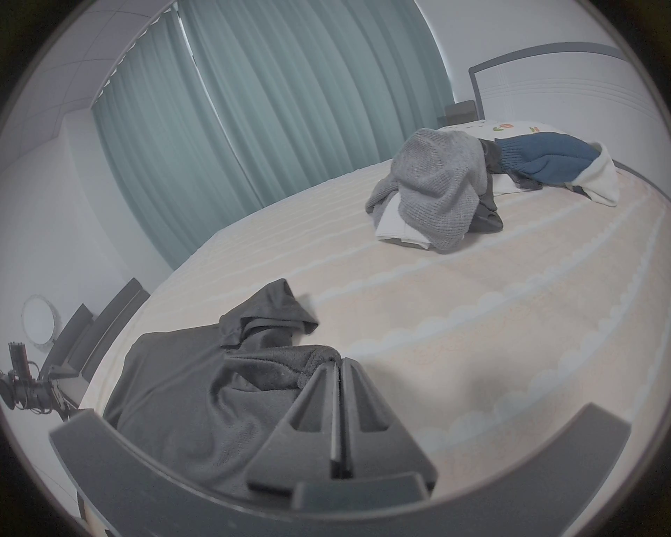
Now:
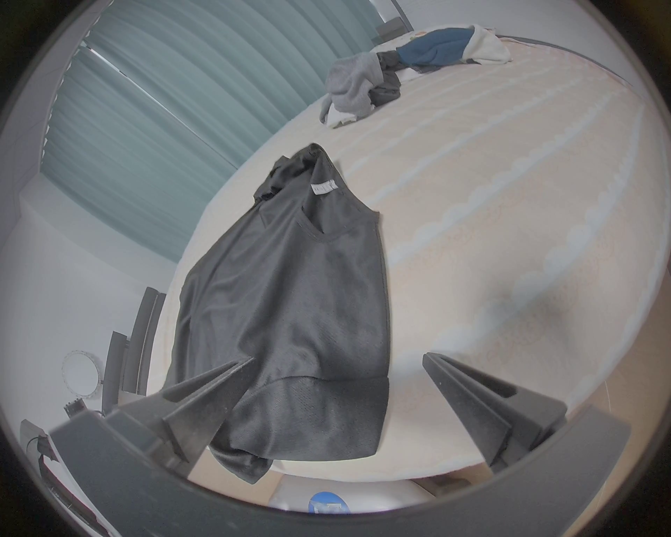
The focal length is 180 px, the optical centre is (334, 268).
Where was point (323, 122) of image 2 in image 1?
[369, 214]
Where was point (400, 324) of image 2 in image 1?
out of view
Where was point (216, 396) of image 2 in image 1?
on the gripper
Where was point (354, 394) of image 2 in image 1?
out of view
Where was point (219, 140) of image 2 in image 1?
[254, 169]
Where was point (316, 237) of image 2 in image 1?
out of view
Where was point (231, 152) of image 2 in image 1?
[261, 185]
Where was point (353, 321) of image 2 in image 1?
out of view
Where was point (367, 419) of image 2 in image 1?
out of view
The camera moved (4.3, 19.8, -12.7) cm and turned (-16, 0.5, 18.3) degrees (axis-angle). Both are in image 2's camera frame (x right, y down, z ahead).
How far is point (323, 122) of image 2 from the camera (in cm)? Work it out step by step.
Same point in image 1: (369, 214)
Lens distortion: too large to triangulate
Depth by eye ~ 42.5 cm
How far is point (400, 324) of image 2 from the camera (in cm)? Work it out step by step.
Same point in image 1: out of view, so can't triangulate
Depth by eye ~ 11.4 cm
